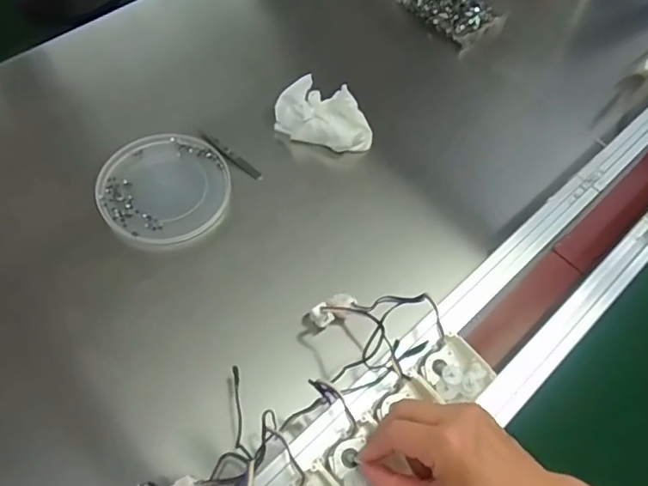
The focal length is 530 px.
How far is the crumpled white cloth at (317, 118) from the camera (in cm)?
73.6
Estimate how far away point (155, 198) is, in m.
0.67
